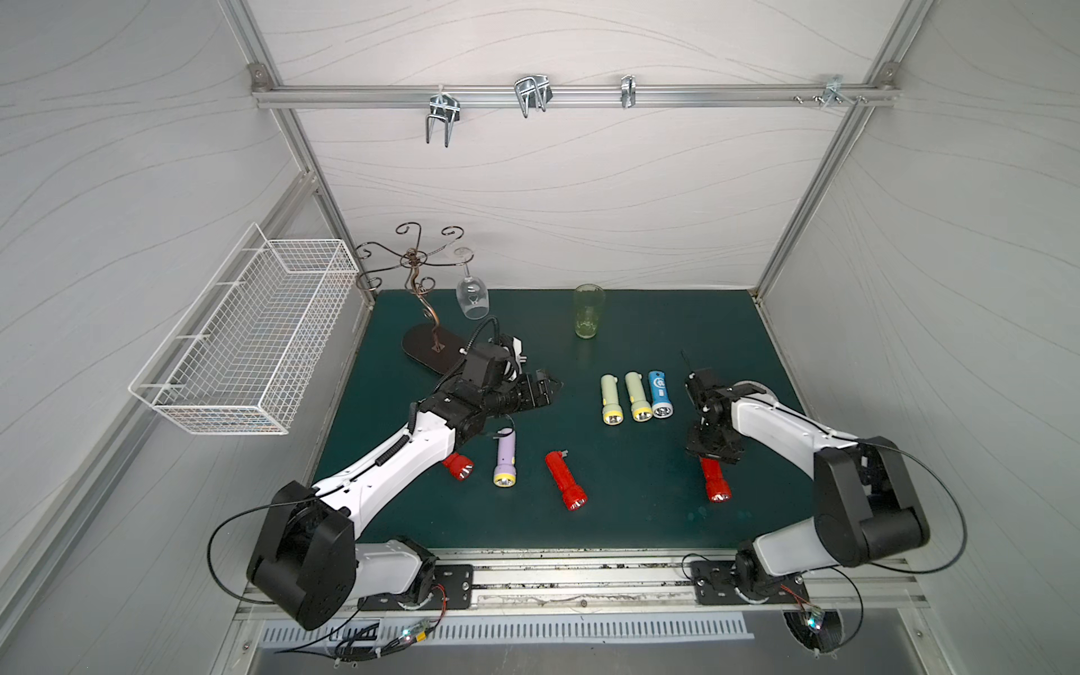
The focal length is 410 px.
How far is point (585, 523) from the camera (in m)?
0.834
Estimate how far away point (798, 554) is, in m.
0.567
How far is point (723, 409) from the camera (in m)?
0.674
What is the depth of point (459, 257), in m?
0.840
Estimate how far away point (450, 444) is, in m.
0.572
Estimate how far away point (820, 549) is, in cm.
51.6
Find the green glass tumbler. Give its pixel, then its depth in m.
(589, 302), 1.080 m
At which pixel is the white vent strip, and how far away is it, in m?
(595, 629), 0.714 m
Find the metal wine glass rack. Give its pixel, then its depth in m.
(413, 260), 0.859 m
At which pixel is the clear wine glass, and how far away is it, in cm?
(473, 292), 91.5 cm
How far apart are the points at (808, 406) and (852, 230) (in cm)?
44.0
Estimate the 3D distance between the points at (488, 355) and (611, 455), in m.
0.455
